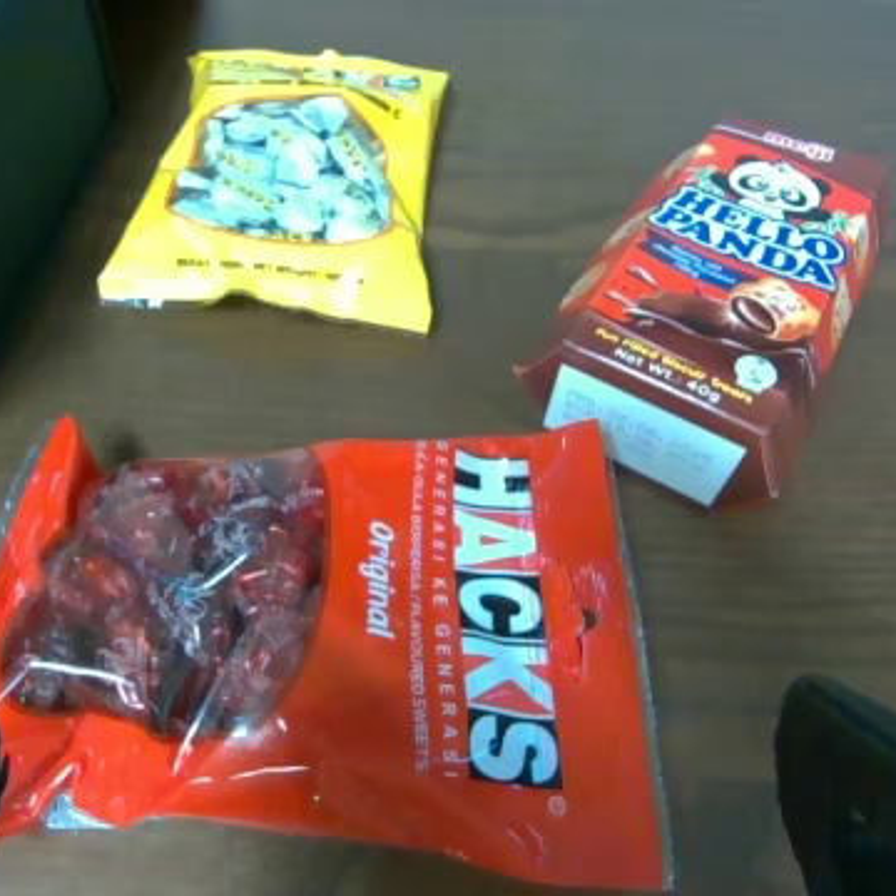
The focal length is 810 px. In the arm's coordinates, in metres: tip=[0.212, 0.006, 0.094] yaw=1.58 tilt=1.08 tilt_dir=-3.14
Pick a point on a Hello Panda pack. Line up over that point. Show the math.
Hello Panda pack: at (713, 299)
Going straight down, the gripper lands at: (366, 888)
Gap right in the image ~ 0.097 m
Gap up in the image ~ 0.147 m
Image right, in the arm's axes = (cos(yaw), sin(yaw)) = (cos(1.58), sin(1.58)) = (-0.009, 1.000)
Image up, in the arm's axes = (-sin(yaw), cos(yaw)) = (-1.000, -0.009)
Move = gap right * image right + gap up * image up = 0.097 * (-0.009, 1.000) + 0.147 * (-1.000, -0.009) = (-0.148, 0.096) m
Target = tip + move = (0.212, 0.006) + (-0.148, 0.096) = (0.064, 0.102) m
Distance to move = sqrt((-0.148)**2 + 0.096**2) = 0.176 m
Lined up to begin with (within 0.02 m)? 0.176 >= 0.02, so no
